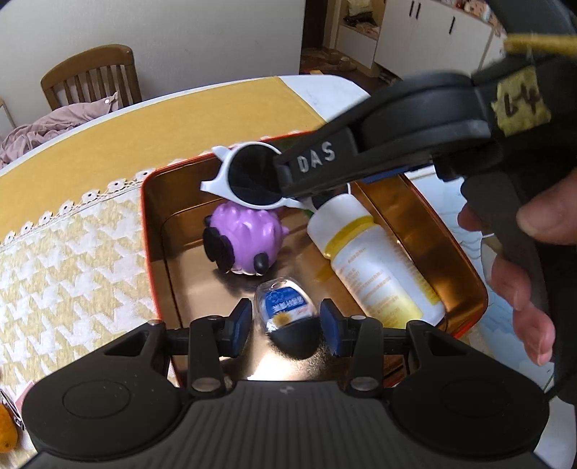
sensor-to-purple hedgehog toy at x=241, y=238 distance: 0.165m
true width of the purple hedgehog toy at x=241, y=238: 0.052m
